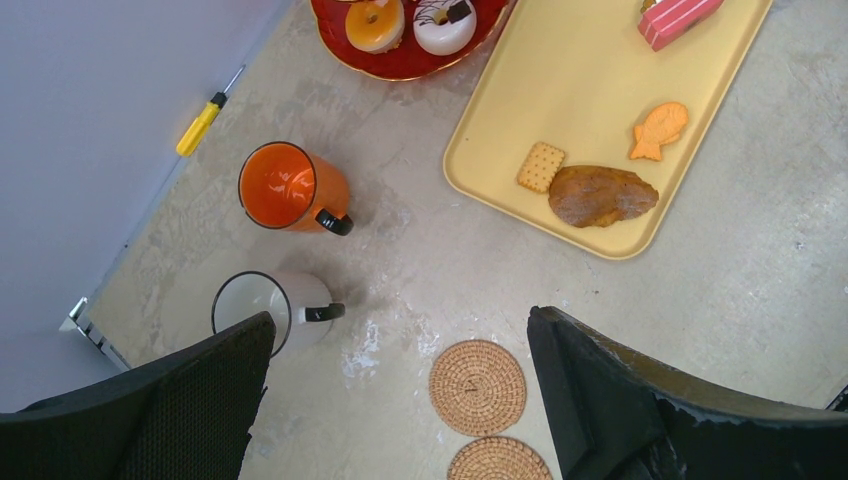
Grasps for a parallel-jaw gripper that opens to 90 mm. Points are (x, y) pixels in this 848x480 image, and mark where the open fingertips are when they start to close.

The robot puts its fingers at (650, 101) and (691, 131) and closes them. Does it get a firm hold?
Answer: Yes

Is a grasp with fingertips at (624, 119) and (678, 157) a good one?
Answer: Yes

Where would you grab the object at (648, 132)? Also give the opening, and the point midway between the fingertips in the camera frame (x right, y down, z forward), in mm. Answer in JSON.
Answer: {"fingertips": [[625, 121], [682, 149]], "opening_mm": 59, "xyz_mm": [216, -106, 414]}

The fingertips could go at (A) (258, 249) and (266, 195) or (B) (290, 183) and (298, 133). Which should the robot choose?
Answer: B

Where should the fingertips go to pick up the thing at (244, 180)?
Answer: [[308, 236], [320, 150]]

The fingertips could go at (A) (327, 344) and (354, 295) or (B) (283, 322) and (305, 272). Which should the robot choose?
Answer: B

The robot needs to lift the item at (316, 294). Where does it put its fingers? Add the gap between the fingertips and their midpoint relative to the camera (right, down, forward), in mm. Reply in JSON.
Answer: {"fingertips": [[277, 319], [298, 268]], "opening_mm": 56, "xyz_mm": [-143, 50, 431]}

